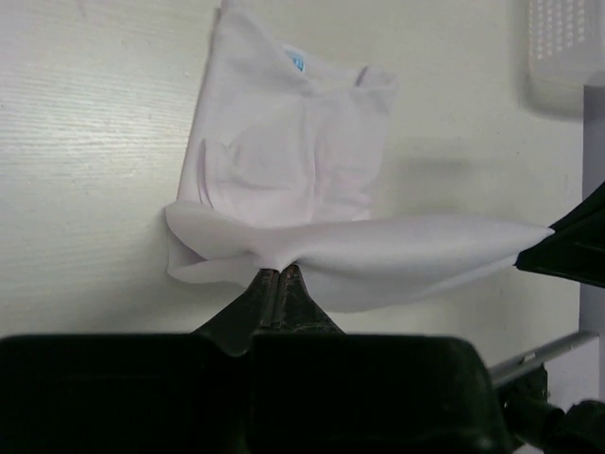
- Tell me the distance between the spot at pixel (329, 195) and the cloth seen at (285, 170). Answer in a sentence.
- That's roughly 54 millimeters.
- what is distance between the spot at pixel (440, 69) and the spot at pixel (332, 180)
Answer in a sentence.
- I get 207 millimeters.
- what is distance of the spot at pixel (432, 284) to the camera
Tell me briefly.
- Roughly 208 millimeters.
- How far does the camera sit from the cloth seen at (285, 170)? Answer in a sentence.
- The cloth seen at (285, 170) sits about 342 millimeters away.
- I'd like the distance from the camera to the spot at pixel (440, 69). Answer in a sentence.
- The spot at pixel (440, 69) sits about 438 millimeters away.
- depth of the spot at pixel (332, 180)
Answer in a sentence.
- I'd estimate 369 millimeters.
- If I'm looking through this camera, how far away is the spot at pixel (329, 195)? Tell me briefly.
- 368 millimeters.
